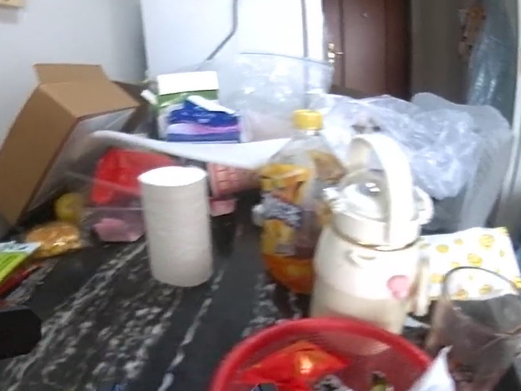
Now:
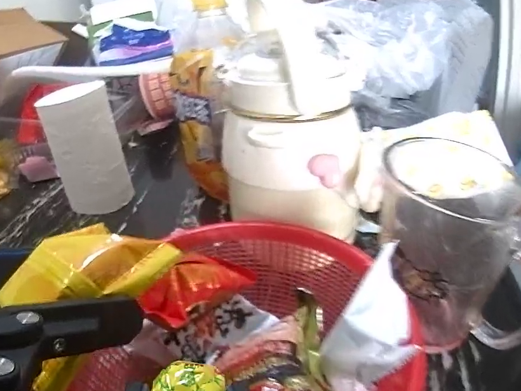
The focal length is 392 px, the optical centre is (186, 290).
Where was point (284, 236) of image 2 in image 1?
[361, 332]
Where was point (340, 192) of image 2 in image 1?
[402, 302]
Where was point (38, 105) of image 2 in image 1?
[143, 180]
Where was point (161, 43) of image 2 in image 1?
[229, 127]
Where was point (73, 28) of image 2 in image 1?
[141, 93]
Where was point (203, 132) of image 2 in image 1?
[288, 233]
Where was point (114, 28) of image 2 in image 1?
[185, 103]
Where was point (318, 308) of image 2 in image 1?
[389, 386]
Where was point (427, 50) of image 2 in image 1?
[457, 161]
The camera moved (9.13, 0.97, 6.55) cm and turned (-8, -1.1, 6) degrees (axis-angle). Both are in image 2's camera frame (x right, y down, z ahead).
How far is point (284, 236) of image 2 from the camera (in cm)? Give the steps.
Match in image 1: (361, 332)
Lens distortion: too large to triangulate
Depth: about 23.2 cm
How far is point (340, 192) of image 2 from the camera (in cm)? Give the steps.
Match in image 1: (402, 302)
Lens distortion: too large to triangulate
Depth: about 22.3 cm
